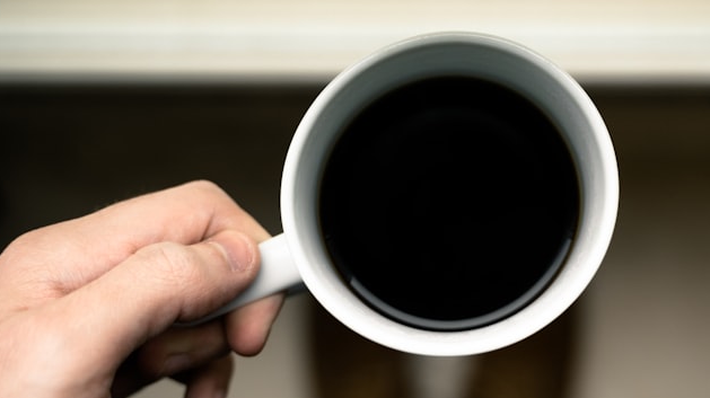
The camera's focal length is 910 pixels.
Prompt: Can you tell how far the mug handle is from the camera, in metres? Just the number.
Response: 0.236

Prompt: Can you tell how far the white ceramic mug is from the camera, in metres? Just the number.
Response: 0.245

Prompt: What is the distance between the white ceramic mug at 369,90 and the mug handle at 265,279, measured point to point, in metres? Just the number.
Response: 0.057

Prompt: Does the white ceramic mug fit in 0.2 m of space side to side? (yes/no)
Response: yes

